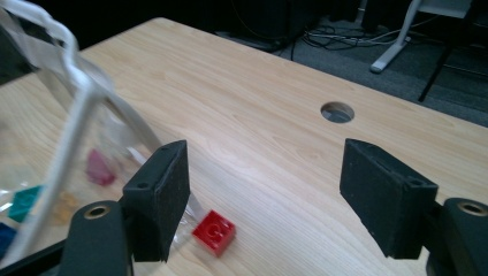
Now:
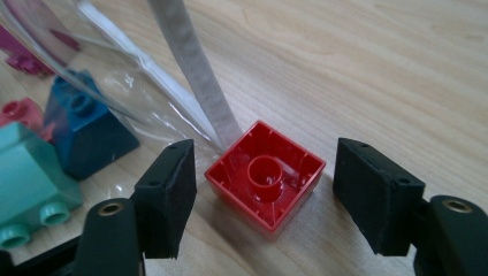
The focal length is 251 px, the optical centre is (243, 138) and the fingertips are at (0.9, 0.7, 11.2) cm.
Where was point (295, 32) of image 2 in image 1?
[234, 155]
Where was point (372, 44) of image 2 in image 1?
[269, 161]
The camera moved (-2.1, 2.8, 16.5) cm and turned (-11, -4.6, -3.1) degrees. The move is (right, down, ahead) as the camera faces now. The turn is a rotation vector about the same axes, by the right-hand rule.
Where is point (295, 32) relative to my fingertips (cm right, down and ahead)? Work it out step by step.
Same point in image 1: (234, 155)
Lens distortion: small
Without the rotation = (234, 155) rotated by (11, 4.6, 3.1) degrees = (255, 107)
Shift in y = 107 − 32 = 75 px
Pixels from centre = 107 − 138 = -31 px
Depth = (focal length × move down − pixels from centre × move ahead) / shift = (251 × 2.8 − (-31) × 16.5) / 75 = (702.8 − (-511.5)) / 75 = 1214.3 / 75 = 16.2 cm
Right of the camera = (x − centre x) × depth / focal length = (295 − 243) × 16.2 / 251 = 3.4 cm
Down from the camera = (y − centre y) × depth / focal length = (32 − 138) × 16.2 / 251 = -6.8 cm
Offset = (right, down, depth) − fingertips = (3.4, -6.8, 16.2) − (0.9, 0.7, 11.2) = (2.5, -7.5, 5.0) cm
Is that point where the fingertips would close? no
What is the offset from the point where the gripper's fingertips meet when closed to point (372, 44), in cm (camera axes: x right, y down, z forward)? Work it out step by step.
Same point in image 1: (269, 161)
Lens distortion: small
Without the rotation = (269, 161) rotated by (11, 4.6, 3.1) degrees = (290, 115)
Shift in x = 290 − 372 = -82 px
Pixels from centre = 290 − 243 = 47 px
Depth = (focal length × move right − pixels from centre × move ahead) / shift = (251 × (-2.1) − 47 × 16.5) / (-82) = (-527.1 − 775.5) / (-82) = -1302.6 / (-82) = 15.9 cm
Right of the camera = (x − centre x) × depth / focal length = (372 − 243) × 15.9 / 251 = 8.2 cm
Down from the camera = (y − centre y) × depth / focal length = (44 − 138) × 15.9 / 251 = -6.0 cm
Offset = (right, down, depth) − fingertips = (8.2, -6.0, 15.9) − (0.9, 0.7, 11.2) = (7.3, -6.7, 4.7) cm
Is that point where the fingertips would close? no
